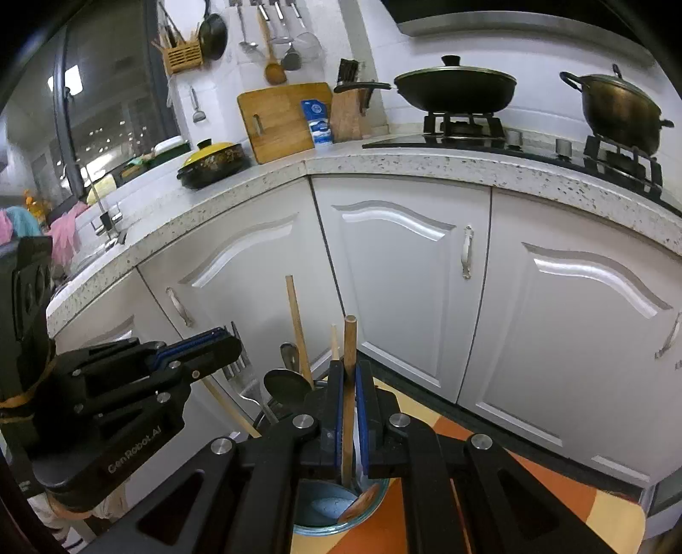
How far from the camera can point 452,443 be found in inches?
2.69

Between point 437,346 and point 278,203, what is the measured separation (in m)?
0.541

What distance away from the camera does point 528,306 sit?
0.398 metres

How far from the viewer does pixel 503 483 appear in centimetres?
5.0

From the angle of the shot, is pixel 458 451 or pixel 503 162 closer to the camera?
pixel 458 451

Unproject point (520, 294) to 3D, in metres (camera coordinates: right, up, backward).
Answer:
(0.322, 0.015, -0.400)

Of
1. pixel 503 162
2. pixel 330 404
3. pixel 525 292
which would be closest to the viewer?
pixel 330 404

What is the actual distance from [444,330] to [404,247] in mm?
227

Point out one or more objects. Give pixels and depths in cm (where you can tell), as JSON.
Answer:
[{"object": "holder", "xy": [341, 516]}, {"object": "wooden spoon", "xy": [350, 384]}, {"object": "fork", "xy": [243, 379], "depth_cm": 17.4}]

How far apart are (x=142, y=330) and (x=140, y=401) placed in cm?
49.3

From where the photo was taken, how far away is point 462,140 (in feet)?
1.444

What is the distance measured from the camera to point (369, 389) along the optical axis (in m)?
0.098

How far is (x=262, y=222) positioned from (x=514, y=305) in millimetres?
569

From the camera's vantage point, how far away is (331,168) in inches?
20.60

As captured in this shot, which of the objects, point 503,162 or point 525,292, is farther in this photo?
point 525,292

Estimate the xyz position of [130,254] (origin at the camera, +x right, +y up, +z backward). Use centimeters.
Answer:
(-39.6, 9.1, -36.3)

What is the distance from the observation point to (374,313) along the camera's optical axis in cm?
78.7

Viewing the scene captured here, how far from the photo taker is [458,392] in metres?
0.697
